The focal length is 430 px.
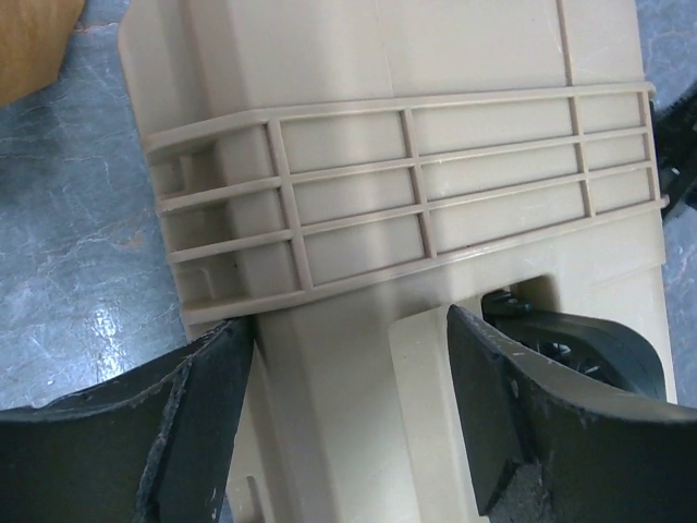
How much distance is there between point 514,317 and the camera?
174 millimetres

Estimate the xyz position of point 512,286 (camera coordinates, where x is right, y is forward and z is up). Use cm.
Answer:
(6.8, 18.5, -1.0)

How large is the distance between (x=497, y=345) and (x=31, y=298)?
308mm

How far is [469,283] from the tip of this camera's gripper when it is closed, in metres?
0.05

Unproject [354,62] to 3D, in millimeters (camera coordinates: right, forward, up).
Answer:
(0, 139, 65)

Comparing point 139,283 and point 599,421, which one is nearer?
point 599,421

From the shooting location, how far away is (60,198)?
0.946 feet

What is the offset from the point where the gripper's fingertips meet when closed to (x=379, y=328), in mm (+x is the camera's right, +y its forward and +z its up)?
(10, -5, -3)

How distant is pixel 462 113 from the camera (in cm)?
15.6

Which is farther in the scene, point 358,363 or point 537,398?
point 358,363

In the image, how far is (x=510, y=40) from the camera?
16.6cm

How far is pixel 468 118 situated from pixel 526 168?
0.109 ft

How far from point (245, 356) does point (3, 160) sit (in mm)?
257

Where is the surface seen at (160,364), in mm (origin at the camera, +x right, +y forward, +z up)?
(-44, 96, -23)

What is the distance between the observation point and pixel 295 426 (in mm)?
139

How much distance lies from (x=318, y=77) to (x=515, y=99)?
0.08 meters

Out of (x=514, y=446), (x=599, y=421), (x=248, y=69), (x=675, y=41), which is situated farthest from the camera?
(x=675, y=41)

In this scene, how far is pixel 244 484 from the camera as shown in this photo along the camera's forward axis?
162 mm

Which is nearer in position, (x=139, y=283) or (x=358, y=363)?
(x=358, y=363)

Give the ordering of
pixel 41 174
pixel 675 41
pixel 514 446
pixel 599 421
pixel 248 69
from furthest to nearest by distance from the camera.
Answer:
pixel 675 41 → pixel 41 174 → pixel 248 69 → pixel 514 446 → pixel 599 421

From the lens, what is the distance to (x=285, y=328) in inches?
5.26

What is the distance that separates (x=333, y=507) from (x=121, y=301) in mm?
235

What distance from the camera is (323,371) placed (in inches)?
5.41

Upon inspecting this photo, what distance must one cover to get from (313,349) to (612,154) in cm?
16.1

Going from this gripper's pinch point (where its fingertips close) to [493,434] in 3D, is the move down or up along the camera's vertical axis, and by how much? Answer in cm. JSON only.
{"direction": "down", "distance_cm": 2.0}

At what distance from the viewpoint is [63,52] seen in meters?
0.27

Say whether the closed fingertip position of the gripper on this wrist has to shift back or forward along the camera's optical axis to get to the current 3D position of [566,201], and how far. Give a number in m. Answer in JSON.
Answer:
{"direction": "forward", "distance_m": 0.031}
